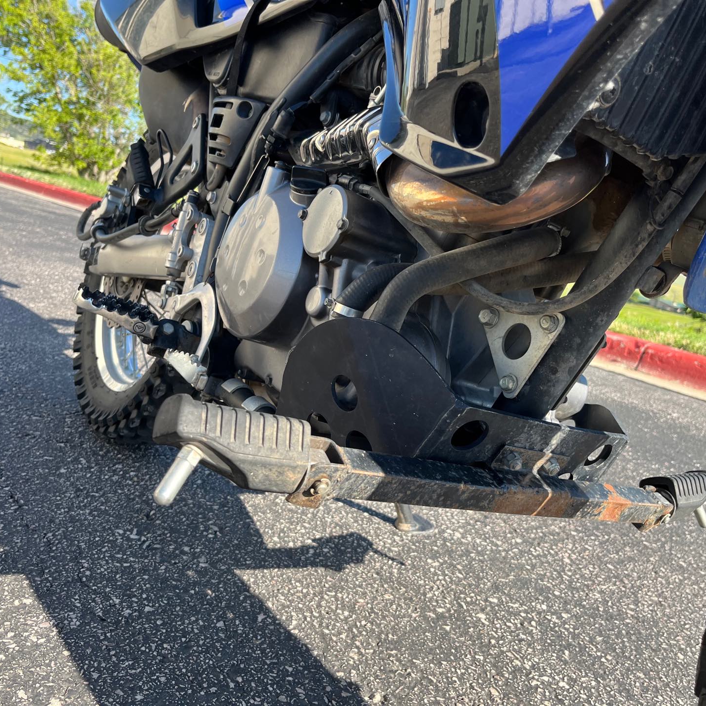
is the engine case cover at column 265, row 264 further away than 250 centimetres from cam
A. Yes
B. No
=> B
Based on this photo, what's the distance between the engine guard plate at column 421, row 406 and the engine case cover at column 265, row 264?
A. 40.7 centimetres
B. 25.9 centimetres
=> B
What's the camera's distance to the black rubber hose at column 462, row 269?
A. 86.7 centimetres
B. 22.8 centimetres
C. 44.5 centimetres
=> A
